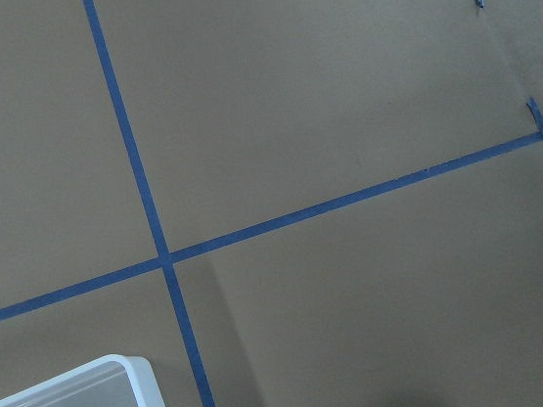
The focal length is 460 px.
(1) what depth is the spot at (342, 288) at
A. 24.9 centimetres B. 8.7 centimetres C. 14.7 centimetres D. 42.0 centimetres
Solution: D.
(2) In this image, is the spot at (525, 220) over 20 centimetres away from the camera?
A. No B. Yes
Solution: B.
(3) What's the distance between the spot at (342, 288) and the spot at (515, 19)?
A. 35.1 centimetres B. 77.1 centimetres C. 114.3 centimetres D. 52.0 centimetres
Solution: A.
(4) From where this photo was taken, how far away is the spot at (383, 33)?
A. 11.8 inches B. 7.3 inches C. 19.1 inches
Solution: C.
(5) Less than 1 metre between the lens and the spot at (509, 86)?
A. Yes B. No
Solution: A.
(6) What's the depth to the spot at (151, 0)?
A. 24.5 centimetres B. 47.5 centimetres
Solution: B.
